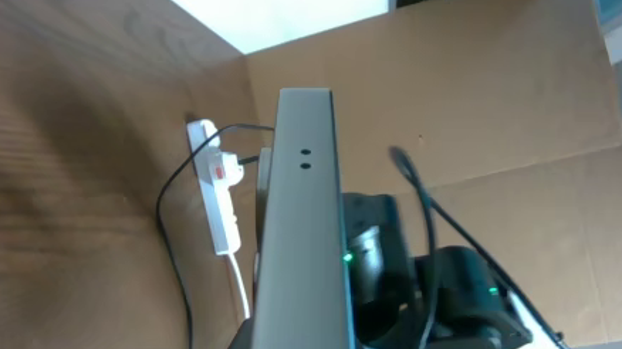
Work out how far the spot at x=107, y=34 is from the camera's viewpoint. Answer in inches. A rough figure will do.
Somewhere near 21 inches.
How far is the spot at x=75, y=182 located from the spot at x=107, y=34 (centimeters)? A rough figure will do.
My estimate is 21 centimeters.
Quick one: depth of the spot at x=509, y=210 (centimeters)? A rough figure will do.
I'd estimate 101 centimeters.
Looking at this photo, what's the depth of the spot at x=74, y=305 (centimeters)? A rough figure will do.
Estimated at 38 centimeters.
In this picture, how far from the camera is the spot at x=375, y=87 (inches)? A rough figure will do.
About 42 inches.
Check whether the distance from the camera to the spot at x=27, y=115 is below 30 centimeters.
No
